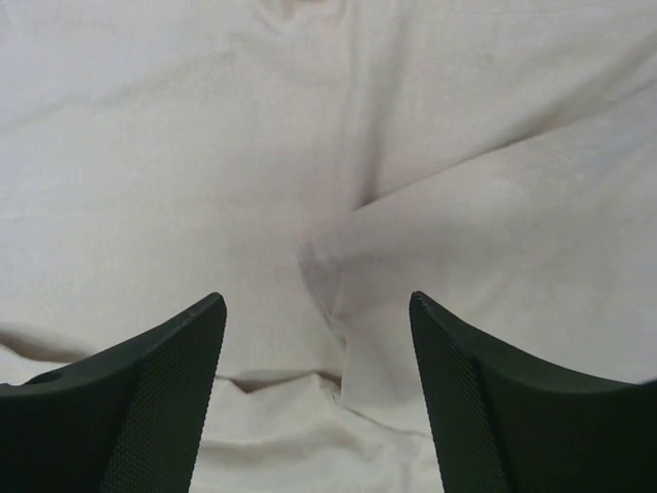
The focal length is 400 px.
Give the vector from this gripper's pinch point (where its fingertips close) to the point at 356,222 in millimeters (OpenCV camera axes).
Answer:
(19, -33, 58)

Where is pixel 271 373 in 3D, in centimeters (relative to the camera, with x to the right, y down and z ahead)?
(-3.4, 7.2, 23.1)

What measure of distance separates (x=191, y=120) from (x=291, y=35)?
0.069 meters

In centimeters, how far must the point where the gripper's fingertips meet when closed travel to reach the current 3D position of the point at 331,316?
7.1

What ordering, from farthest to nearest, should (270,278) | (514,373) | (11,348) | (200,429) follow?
(11,348)
(270,278)
(200,429)
(514,373)

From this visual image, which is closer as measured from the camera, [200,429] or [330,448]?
[200,429]

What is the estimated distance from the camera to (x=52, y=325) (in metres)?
0.256

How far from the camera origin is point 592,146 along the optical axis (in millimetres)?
181

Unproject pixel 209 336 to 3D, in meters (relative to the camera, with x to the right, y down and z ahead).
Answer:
(-0.040, 0.029, 0.133)

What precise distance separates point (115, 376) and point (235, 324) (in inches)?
6.07

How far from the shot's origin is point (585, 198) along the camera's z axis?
0.607ft

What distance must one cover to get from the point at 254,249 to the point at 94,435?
0.507 ft

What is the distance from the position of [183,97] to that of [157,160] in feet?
0.124

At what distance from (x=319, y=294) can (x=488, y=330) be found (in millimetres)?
88

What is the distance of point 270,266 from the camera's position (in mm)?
220

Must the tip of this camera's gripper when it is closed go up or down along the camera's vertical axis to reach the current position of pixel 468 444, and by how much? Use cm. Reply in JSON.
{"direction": "down", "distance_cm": 2.4}

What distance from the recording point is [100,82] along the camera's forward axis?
0.731ft

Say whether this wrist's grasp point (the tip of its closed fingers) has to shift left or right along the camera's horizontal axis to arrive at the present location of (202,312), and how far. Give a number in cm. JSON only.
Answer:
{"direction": "left", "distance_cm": 3.4}

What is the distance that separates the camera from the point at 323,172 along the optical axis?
207 millimetres

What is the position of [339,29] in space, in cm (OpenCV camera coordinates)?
(0.4, -10.6, 19.4)

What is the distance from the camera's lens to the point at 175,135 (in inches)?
8.62

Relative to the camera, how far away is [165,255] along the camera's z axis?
0.761 feet

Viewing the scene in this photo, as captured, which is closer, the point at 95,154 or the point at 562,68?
the point at 562,68

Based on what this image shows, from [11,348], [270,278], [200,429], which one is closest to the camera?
[200,429]

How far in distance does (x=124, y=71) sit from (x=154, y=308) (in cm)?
13.5

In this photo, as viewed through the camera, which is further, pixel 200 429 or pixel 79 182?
pixel 79 182

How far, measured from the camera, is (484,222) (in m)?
0.195
